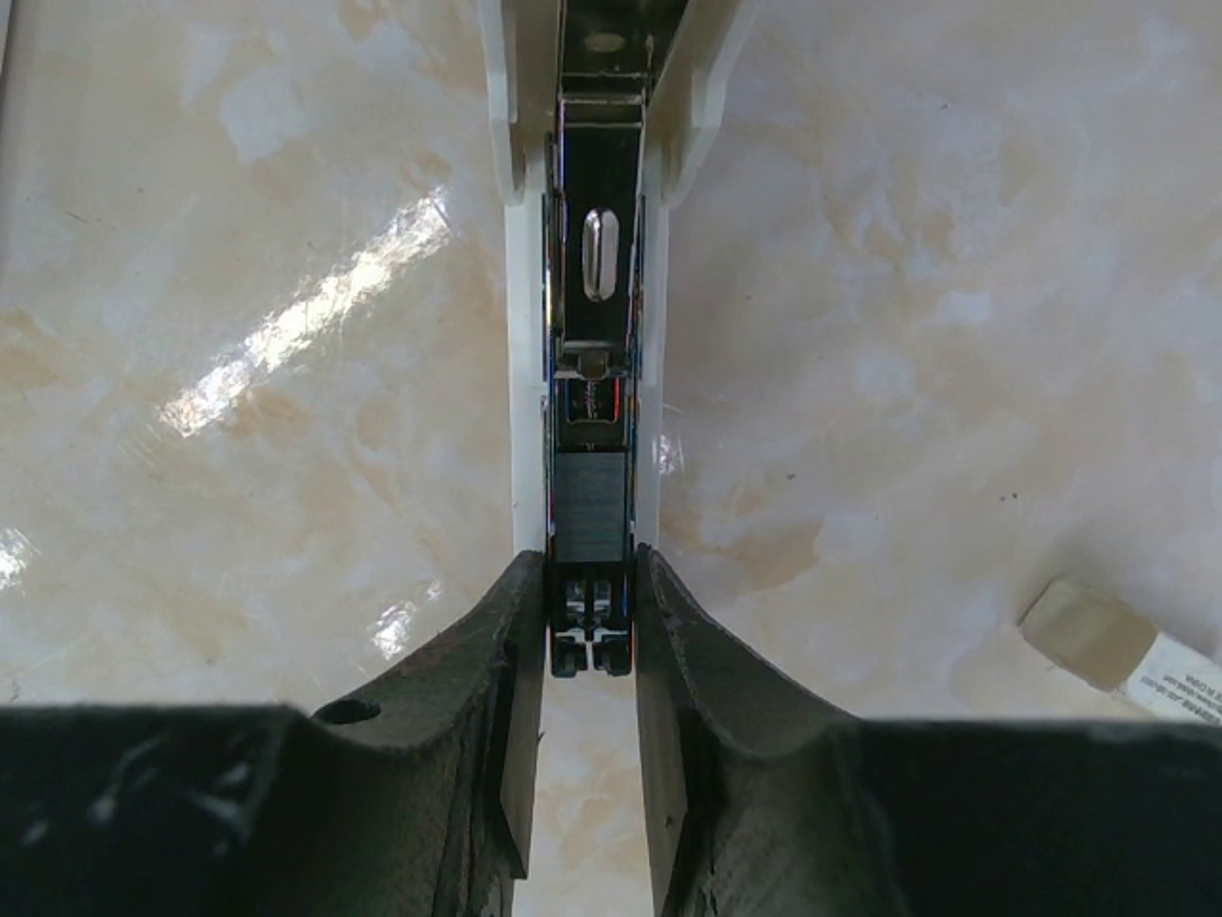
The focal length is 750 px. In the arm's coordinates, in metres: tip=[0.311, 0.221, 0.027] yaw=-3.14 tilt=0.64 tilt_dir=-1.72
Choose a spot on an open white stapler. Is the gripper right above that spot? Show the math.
Open white stapler: at (589, 287)
Where the gripper would land: (592, 566)
Error right in the image ≈ -0.003 m
Error up in the image ≈ 0.054 m
Image right, in the arm's axes = (cos(yaw), sin(yaw)) = (cos(-3.14), sin(-3.14)) = (-1.000, -0.002)
Image up, in the arm's axes = (-sin(yaw), cos(yaw)) = (0.002, -1.000)
Move = error right × image right + error up × image up = -0.003 × (-1.000, -0.002) + 0.054 × (0.002, -1.000) = (0.003, -0.054) m
Goal = tip + move = (0.311, 0.221) + (0.003, -0.054) = (0.314, 0.167) m
Distance to move = √(0.003² + (-0.054)²) = 0.054 m
Lined up (within 0.02 m)? 0.054 ≥ 0.02, so no
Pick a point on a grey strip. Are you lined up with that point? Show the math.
Grey strip: at (592, 507)
Where the gripper would land: (592, 566)
Error right in the image ≈ -0.001 m
Error up in the image ≈ 0.016 m
Image right, in the arm's axes = (cos(yaw), sin(yaw)) = (cos(-3.14), sin(-3.14)) = (-1.000, -0.002)
Image up, in the arm's axes = (-sin(yaw), cos(yaw)) = (0.002, -1.000)
Move = error right × image right + error up × image up = -0.001 × (-1.000, -0.002) + 0.016 × (0.002, -1.000) = (0.001, -0.016) m
Goal = tip + move = (0.311, 0.221) + (0.001, -0.016) = (0.312, 0.205) m
Distance to move = √(0.001² + (-0.016)²) = 0.016 m
Lined up (within 0.02 m)? 0.016 < 0.02, so yes
